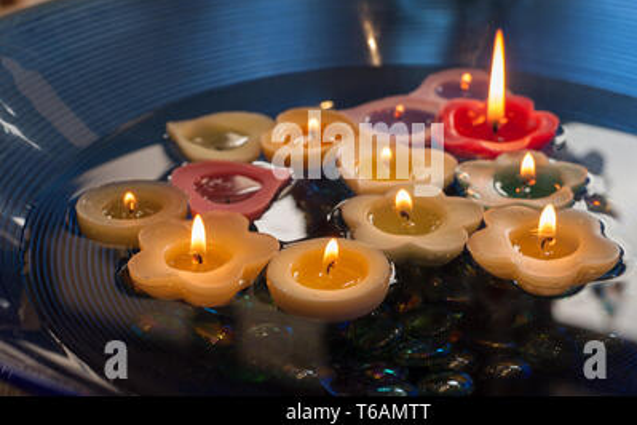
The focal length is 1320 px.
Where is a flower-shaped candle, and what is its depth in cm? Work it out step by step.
Pixel: (200, 259)
Edges: (128, 269), (278, 248)
Size in the image = sqrt((278 - 128)^2 + (269 - 248)^2) = 151 px
Actual size: about 5.5 cm
Distance from the camera = focal length * actual size / size in the image = 1320 * 5.5 / 151 = 48.1 cm
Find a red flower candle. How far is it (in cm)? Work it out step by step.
Pixel: (495, 119)
Edges: (444, 127), (553, 114)
Size in the image = sqrt((553 - 444)^2 + (127 - 114)^2) = 110 px
Actual size: about 4.8 cm
Distance from the camera = focal length * actual size / size in the image = 1320 * 4.8 / 110 = 57.6 cm
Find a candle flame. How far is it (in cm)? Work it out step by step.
Pixel: (497, 82)
Edges: (495, 123), (500, 31)
Size in the image = sqrt((500 - 495)^2 + (123 - 31)^2) = 92 px
Actual size: about 4.1 cm
Distance from the camera = focal length * actual size / size in the image = 1320 * 4.1 / 92 = 58.8 cm
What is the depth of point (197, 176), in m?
0.535
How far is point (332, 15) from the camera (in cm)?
66.3
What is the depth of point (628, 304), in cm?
46.7
